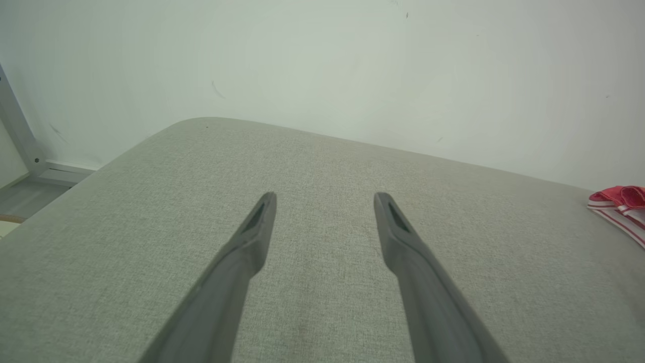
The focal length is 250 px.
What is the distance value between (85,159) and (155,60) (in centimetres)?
38.8

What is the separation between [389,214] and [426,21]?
0.566m

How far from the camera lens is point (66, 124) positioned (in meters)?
0.611

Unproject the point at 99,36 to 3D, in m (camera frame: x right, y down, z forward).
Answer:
(-0.492, -0.339, 0.503)

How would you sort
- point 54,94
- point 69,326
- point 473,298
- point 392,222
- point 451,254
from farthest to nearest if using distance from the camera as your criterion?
point 54,94
point 451,254
point 473,298
point 69,326
point 392,222

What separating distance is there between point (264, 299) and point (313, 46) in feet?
1.677

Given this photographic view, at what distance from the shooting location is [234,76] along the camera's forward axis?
54.7 cm

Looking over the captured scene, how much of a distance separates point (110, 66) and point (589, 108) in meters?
1.159

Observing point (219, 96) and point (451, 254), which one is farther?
point (219, 96)

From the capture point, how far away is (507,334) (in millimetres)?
200

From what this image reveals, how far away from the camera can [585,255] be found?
0.291 meters

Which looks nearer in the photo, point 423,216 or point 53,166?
point 423,216

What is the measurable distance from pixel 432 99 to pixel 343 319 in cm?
54.8

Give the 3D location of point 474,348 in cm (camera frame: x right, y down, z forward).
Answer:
(3.2, 3.4, 4.9)

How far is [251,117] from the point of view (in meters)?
0.594

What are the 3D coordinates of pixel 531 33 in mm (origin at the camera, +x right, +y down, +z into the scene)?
(446, -334, 490)

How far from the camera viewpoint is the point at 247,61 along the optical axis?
532 millimetres

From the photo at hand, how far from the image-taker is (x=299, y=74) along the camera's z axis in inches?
21.44

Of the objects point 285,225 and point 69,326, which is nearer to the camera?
point 69,326

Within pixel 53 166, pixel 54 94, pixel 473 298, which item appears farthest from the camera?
pixel 53 166

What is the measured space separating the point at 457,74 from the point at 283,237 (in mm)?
548

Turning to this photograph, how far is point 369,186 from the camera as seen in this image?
1.077 ft

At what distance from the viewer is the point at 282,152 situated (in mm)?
376
